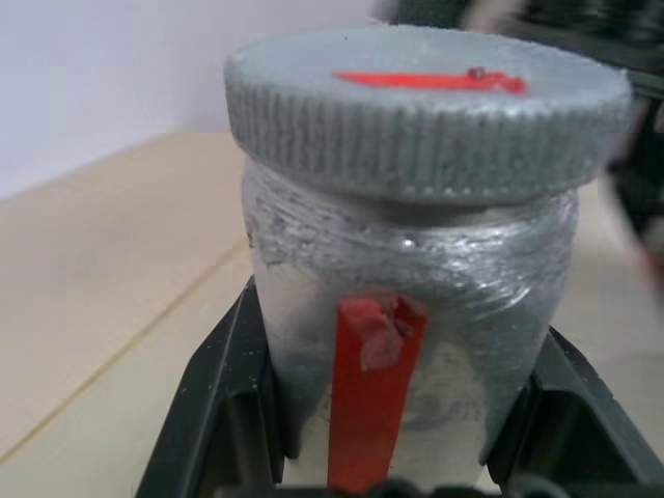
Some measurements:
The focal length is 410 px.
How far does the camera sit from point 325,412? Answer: Roughly 0.059 m.
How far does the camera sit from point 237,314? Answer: Roughly 0.070 m.
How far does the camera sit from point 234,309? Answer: Roughly 0.072 m.
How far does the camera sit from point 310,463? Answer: Roughly 0.067 m.
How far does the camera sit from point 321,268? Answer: Roughly 0.053 m.
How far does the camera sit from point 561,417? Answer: Roughly 0.059 m.
